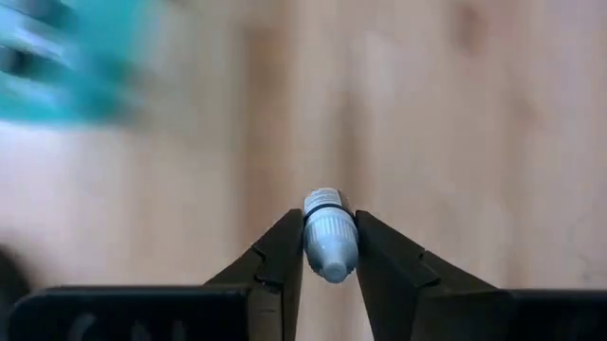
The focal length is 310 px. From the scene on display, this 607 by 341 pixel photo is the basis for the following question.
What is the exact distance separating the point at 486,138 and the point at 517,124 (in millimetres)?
20

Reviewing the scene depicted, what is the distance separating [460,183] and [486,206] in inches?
0.81

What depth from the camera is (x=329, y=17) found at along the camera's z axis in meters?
0.195

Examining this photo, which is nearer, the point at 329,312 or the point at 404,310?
the point at 404,310

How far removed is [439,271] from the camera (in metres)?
0.065

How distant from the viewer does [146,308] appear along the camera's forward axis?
0.034 metres

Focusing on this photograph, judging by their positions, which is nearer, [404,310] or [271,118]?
[404,310]

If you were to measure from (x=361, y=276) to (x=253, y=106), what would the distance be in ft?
0.460

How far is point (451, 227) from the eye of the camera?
7.43 inches

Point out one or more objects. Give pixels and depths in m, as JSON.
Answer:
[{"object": "food coloring bottle", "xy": [328, 232], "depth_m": 0.087}]

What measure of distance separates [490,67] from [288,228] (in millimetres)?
173

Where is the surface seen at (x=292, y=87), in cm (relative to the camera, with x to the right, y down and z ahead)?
(-0.8, -5.5, 19.8)

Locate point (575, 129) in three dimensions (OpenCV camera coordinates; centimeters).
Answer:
(16.0, -2.6, 18.1)

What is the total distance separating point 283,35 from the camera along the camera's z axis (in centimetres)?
19.8

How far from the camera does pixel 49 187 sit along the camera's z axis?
217mm

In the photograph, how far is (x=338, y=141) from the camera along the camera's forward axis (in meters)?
0.195

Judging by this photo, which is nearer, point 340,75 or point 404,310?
point 404,310

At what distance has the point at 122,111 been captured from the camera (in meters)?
0.210
